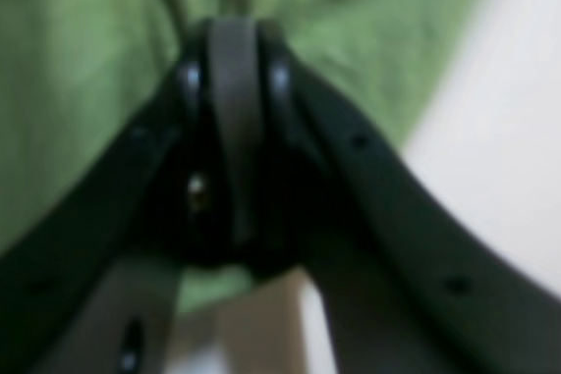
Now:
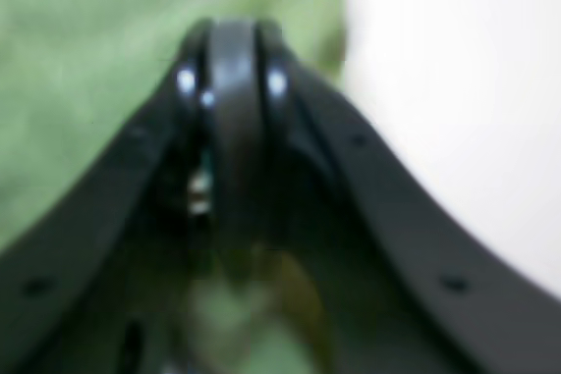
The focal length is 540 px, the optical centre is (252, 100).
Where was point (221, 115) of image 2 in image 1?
moved
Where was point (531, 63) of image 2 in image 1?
out of view
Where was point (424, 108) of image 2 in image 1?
out of view
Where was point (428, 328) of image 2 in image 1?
on the gripper
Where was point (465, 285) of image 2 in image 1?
on the gripper
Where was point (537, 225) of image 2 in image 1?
out of view
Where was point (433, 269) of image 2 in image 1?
on the gripper
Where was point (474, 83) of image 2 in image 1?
out of view
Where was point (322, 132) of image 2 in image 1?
on the gripper
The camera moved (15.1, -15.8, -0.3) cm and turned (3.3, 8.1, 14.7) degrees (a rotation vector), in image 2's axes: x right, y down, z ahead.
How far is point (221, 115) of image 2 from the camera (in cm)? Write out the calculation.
Same point in image 1: it moved, so can't triangulate
Depth ~ 9.4 cm
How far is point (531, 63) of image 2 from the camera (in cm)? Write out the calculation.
Same point in image 1: out of view, so can't triangulate
Depth ~ 18.7 cm
